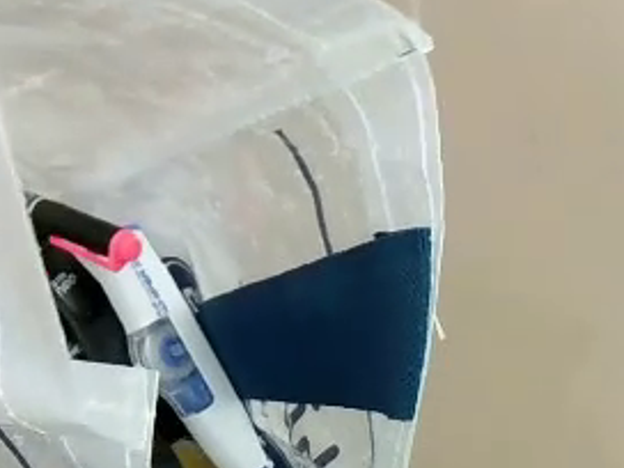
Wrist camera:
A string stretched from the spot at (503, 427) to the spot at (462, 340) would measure 2.5 inches.
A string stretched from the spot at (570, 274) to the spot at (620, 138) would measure 4.8 inches.
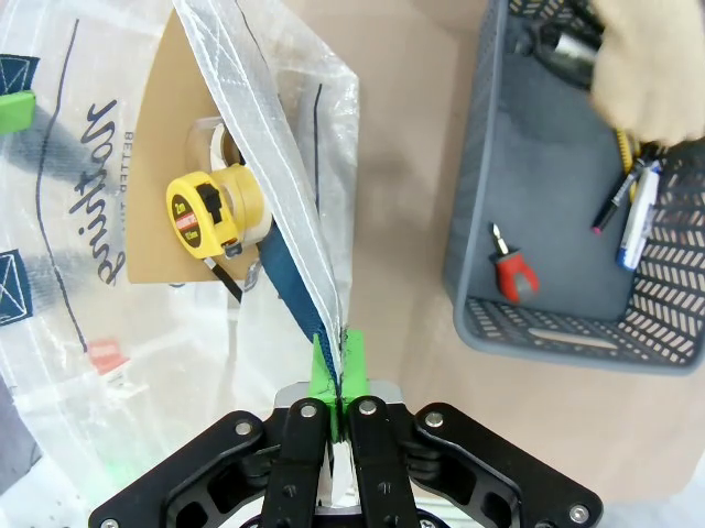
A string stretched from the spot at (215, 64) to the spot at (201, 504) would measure 5.0 inches.
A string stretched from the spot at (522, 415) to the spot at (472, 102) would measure 12.7 inches.
